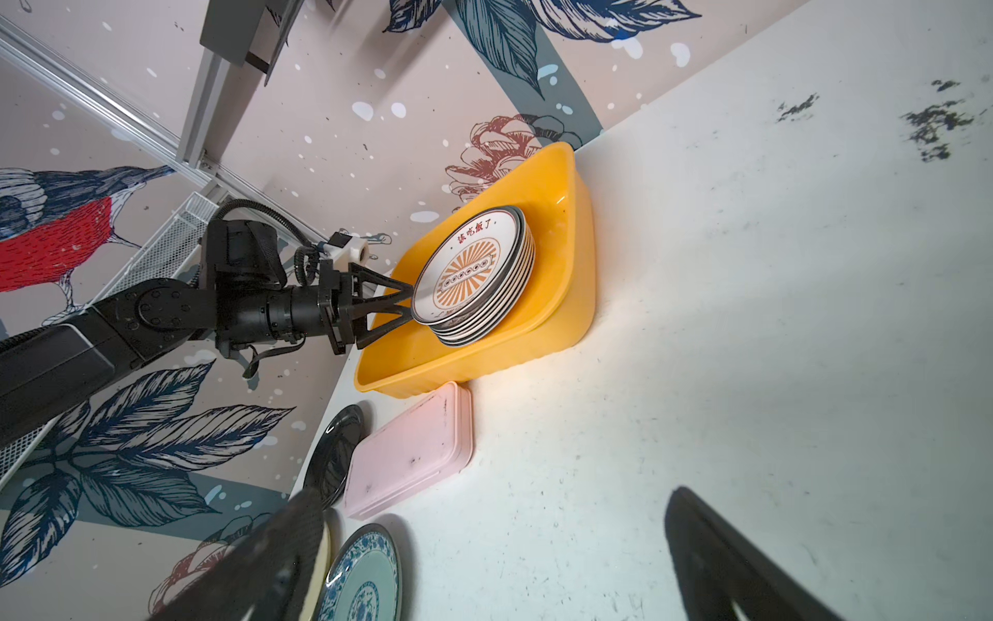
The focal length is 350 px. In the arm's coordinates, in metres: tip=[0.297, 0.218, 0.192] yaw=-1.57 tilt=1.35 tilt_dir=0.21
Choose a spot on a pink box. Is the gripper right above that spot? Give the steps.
Pink box: pixel (419, 449)
Spot straight below the gripper: (715, 593)
Offset right in the picture: about -0.234 m
Offset up in the picture: about 0.136 m
Picture right, in the arm's axes = (cos(yaw), sin(yaw)) = (cos(-1.57), sin(-1.57)) = (0.001, -1.000)
Picture up, in the arm's axes = (-sin(yaw), cos(yaw)) = (1.000, 0.001)
Move = offset right * picture right + offset up * picture up = -0.234 * (0.001, -1.000) + 0.136 * (1.000, 0.001) = (0.136, 0.234) m
New position = tip + move = (0.297, 0.218) + (0.136, 0.234) = (0.433, 0.452) m
Length of the move = sqrt(0.136^2 + 0.234^2) = 0.271 m
Lined up (within 0.02 m)? 0.271 >= 0.02, so no
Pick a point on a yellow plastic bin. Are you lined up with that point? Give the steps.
Yellow plastic bin: pixel (563, 307)
Spot straight below the gripper: (715, 593)
Offset right in the picture: about -0.022 m
Offset up in the picture: about 0.170 m
Picture right, in the arm's axes = (cos(yaw), sin(yaw)) = (cos(-1.57), sin(-1.57)) = (0.001, -1.000)
Picture up, in the arm's axes = (-sin(yaw), cos(yaw)) = (1.000, 0.001)
Move = offset right * picture right + offset up * picture up = -0.022 * (0.001, -1.000) + 0.170 * (1.000, 0.001) = (0.170, 0.022) m
New position = tip + move = (0.297, 0.218) + (0.170, 0.022) = (0.467, 0.240) m
Length of the move = sqrt(0.170^2 + 0.022^2) = 0.171 m
Lined up (within 0.02 m)? 0.171 >= 0.02, so no
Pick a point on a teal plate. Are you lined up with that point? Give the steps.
Teal plate: pixel (360, 596)
Spot straight below the gripper: (715, 593)
Offset right in the picture: about -0.341 m
Offset up in the picture: about 0.032 m
Picture right, in the arm's axes = (cos(yaw), sin(yaw)) = (cos(-1.57), sin(-1.57)) = (0.001, -1.000)
Picture up, in the arm's axes = (-sin(yaw), cos(yaw)) = (1.000, 0.001)
Move = offset right * picture right + offset up * picture up = -0.341 * (0.001, -1.000) + 0.032 * (1.000, 0.001) = (0.032, 0.341) m
New position = tip + move = (0.297, 0.218) + (0.032, 0.341) = (0.329, 0.559) m
Length of the move = sqrt(0.032^2 + 0.341^2) = 0.342 m
Lined up (within 0.02 m)? 0.342 >= 0.02, so no
